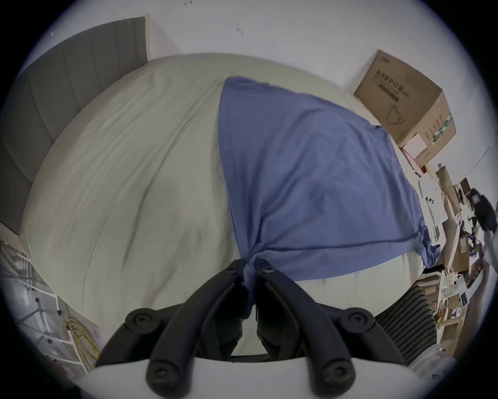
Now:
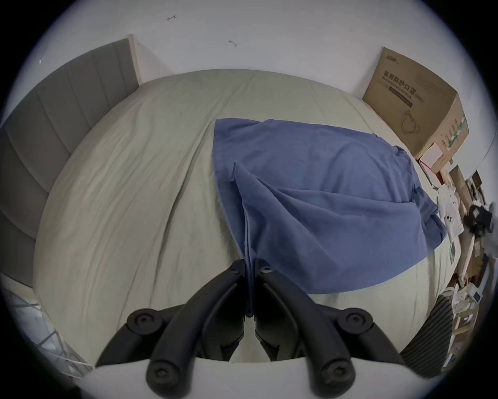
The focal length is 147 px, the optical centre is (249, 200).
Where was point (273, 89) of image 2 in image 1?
[271, 71]
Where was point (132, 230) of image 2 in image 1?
[149, 135]
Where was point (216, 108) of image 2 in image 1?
[223, 77]
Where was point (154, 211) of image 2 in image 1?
[171, 124]
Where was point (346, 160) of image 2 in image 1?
[325, 119]
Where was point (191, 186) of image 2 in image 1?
[203, 112]
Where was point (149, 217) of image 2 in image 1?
[167, 127]
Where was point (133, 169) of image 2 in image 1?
[153, 104]
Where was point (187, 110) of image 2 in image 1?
[199, 75]
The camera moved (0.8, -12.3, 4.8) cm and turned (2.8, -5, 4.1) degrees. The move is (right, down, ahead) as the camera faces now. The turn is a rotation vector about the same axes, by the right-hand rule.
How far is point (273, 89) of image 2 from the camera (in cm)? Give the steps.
Match in image 1: (271, 71)
Lens distortion: too large to triangulate
Depth by eye ≈ 43.1 cm
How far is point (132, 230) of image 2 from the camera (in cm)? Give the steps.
Match in image 1: (149, 135)
Lens distortion: too large to triangulate
Depth by eye ≈ 15.7 cm
